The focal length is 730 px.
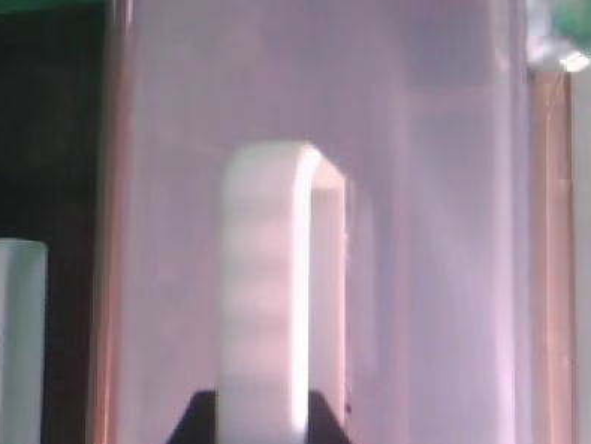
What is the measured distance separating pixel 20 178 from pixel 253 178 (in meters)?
0.253

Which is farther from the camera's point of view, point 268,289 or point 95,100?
point 95,100

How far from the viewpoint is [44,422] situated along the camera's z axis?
30.9 cm

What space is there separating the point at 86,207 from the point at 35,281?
39 millimetres

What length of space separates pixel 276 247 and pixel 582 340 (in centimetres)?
19.8

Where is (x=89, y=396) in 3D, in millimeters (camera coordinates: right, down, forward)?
(-87, 74, 305)

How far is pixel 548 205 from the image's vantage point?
269 mm

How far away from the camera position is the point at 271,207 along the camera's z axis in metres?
0.102

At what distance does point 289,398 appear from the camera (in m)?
0.097

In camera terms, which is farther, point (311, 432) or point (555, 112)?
point (555, 112)

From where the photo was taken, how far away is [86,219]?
315 mm

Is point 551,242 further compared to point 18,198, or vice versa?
point 18,198

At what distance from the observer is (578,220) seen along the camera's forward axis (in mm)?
268

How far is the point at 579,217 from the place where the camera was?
268 millimetres

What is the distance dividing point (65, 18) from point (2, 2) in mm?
88

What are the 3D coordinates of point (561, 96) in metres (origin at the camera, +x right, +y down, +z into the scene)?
(0.096, -0.045, 0.271)

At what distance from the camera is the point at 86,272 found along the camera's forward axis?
31.2 cm

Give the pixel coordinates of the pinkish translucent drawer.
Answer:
(421, 192)
